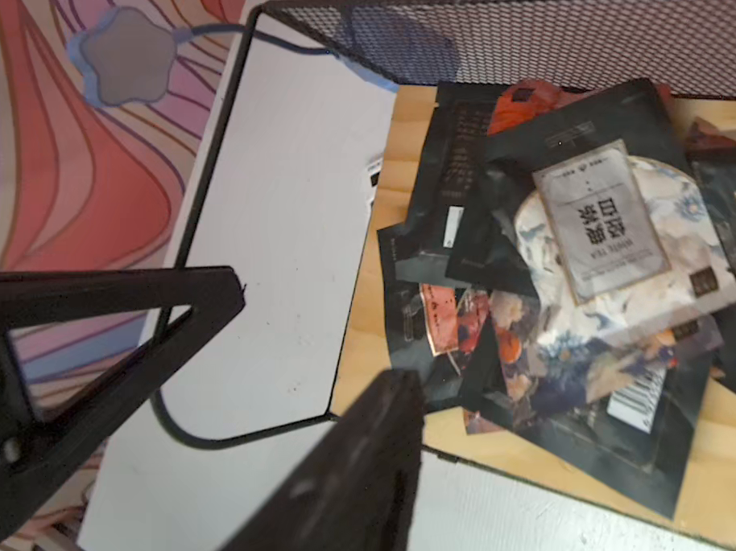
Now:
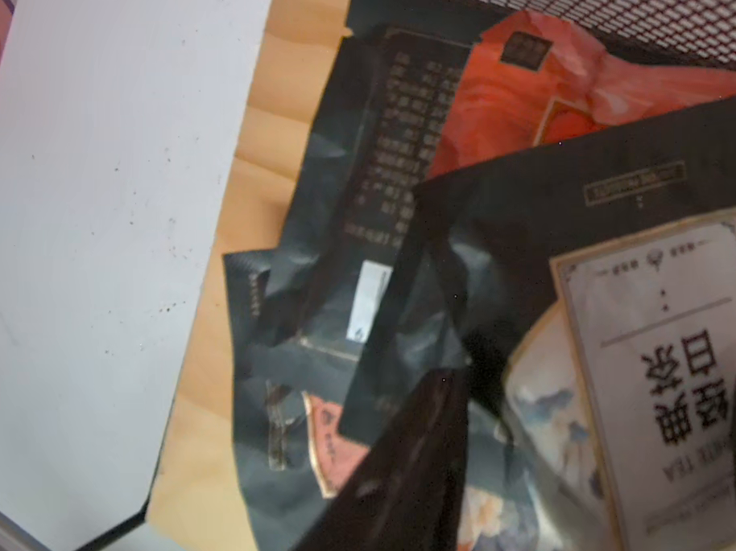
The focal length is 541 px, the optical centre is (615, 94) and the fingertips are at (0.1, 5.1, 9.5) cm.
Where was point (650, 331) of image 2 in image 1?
[582, 199]
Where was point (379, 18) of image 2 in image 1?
[450, 97]
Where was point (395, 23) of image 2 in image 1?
[458, 98]
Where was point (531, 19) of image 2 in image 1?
[523, 82]
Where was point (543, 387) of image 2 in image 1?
[531, 224]
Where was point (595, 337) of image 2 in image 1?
[555, 203]
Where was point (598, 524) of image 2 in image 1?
[559, 277]
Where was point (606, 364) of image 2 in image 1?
[561, 214]
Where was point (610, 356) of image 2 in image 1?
[563, 210]
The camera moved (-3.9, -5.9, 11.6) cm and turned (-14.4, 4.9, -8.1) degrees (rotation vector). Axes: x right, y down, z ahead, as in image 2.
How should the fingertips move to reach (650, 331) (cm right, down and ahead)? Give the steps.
In image 1: (582, 199)
Lens distortion: small
With the camera's turn undone = (582, 199) rotated by (14.4, -4.9, 8.1) degrees = (531, 53)
Parallax in y = 53 − 331 = -278 px
Pixels from centre = 53 − 94 = -41 px
Depth = (focal length × move down − pixels from centre × move ahead) / parallax = (541 × (-5.9) − (-41) × 11.6) / (-278) = (-3191.9 − (-475.6)) / (-278) = -2716.3 / (-278) = 9.8 cm
Right of the camera ≈ 0.6 cm
Down from the camera ≈ 4.0 cm
Offset = (right, down, depth) − fingertips = (0.6, 4.0, 9.8) − (0.1, 5.1, 9.5) = (0.5, -1.1, 0.3) cm
Between the fingers? maybe
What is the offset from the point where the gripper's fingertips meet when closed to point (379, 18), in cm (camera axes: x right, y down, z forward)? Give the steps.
In image 1: (450, 97)
Lens distortion: small
With the camera's turn undone = (450, 97) rotated by (14.4, -4.9, 8.1) degrees = (402, -72)
Parallax in y = -72 − 18 = -90 px
Pixels from centre = -72 − 94 = -166 px
Depth = (focal length × move down − pixels from centre × move ahead) / parallax = (541 × (-5.9) − (-166) × 11.6) / (-90) = (-3191.9 − (-1925.6)) / (-90) = -1266.3 / (-90) = 14.1 cm
Right of the camera ≈ -6.1 cm
Down from the camera ≈ -1.8 cm
Offset = (right, down, depth) − fingertips = (-6.1, -1.8, 14.1) − (0.1, 5.1, 9.5) = (-6.2, -6.9, 4.6) cm
Between the fingers? no
